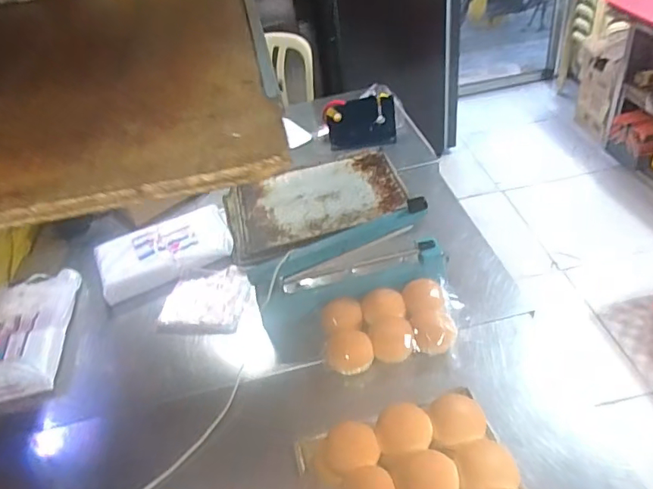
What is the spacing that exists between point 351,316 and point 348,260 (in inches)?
4.96

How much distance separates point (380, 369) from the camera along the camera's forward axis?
98.0 centimetres

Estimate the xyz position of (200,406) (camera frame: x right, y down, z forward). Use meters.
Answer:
(-0.265, 0.341, 1.061)

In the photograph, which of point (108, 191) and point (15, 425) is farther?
point (15, 425)

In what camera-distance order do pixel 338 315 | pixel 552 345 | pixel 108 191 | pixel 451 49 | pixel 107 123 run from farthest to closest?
1. pixel 451 49
2. pixel 552 345
3. pixel 338 315
4. pixel 107 123
5. pixel 108 191

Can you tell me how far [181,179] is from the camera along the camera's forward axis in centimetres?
22.4

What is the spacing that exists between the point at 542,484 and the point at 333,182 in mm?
916

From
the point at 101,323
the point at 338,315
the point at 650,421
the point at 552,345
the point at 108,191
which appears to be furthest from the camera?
the point at 552,345

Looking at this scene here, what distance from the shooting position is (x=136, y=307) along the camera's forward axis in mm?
1210

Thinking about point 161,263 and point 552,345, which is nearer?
point 161,263

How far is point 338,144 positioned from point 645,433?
1.286m

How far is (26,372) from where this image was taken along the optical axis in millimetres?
1039

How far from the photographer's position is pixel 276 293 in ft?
3.494

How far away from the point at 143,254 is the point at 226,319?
29.1 centimetres

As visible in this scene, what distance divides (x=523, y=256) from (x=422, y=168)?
899 millimetres

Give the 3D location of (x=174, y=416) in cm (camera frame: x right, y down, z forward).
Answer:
(-31.5, 35.7, 104.8)

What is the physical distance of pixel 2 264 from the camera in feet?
4.362

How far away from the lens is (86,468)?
0.989m

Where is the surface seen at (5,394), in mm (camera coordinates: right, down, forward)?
(-637, 297, 1005)

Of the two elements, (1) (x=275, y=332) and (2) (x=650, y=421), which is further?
(2) (x=650, y=421)

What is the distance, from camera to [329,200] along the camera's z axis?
1.398 metres

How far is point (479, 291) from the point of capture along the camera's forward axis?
3.669 feet

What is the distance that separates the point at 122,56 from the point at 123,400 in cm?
88.5
